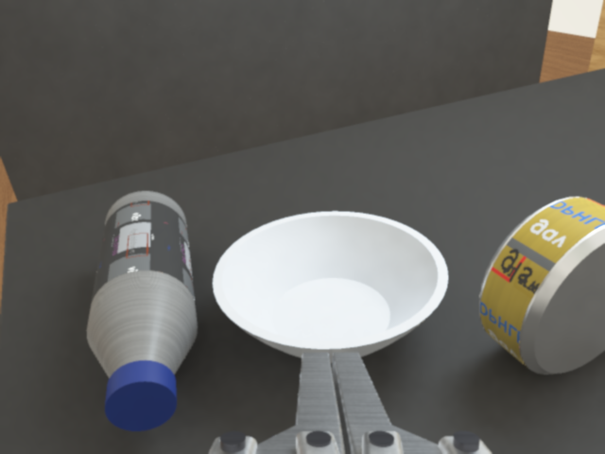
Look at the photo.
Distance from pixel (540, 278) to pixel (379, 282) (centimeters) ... 11.1 centimeters
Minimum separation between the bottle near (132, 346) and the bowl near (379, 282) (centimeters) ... 1.4 centimeters
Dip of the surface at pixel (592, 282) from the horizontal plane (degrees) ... 90 deg
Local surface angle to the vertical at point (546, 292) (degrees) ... 22 deg
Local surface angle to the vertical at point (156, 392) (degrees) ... 0 deg
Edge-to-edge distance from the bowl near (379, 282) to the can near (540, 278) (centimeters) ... 1.6 centimeters
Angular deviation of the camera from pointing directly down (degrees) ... 60 deg
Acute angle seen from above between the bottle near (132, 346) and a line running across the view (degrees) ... 76 deg
